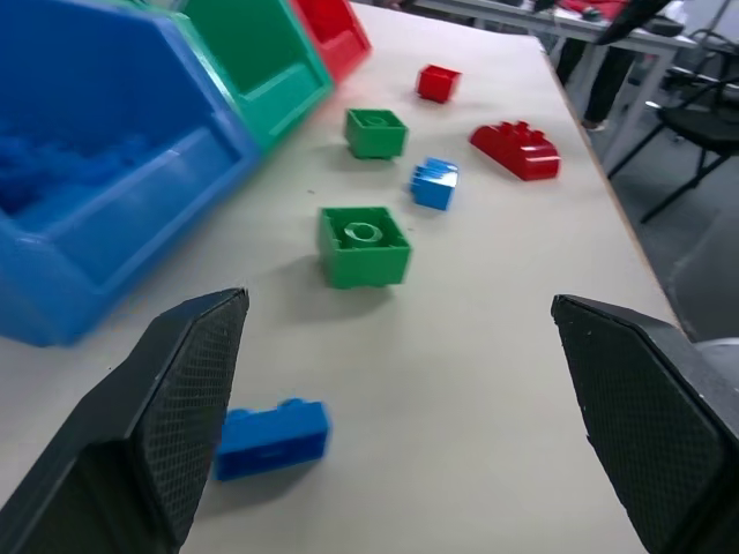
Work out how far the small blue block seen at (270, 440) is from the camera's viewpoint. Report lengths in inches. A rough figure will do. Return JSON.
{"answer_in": 5}
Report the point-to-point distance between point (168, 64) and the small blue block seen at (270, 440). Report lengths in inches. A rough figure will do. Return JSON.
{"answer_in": 6}
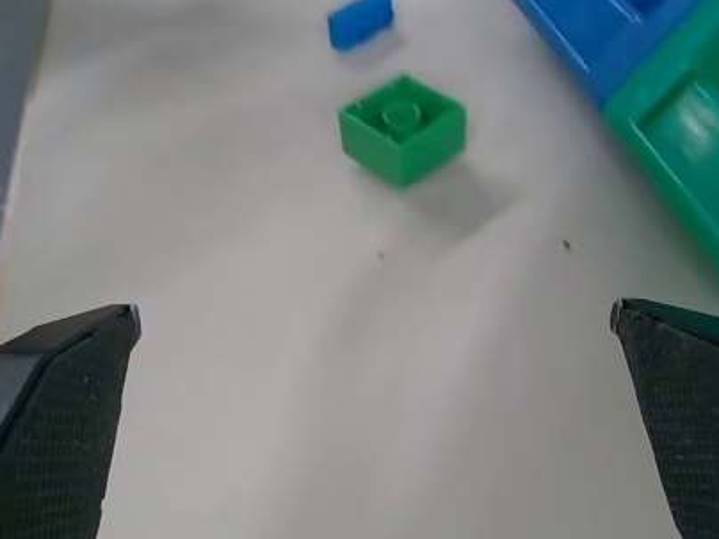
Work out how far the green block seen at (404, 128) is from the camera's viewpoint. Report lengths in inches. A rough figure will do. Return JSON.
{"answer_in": 9}
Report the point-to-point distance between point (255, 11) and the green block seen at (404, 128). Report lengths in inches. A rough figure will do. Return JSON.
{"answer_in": 6}
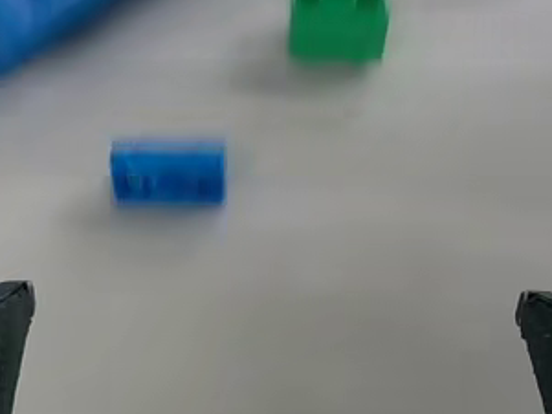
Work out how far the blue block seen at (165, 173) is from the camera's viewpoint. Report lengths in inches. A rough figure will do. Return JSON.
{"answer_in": 8}
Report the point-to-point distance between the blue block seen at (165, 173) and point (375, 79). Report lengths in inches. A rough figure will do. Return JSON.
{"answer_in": 4}
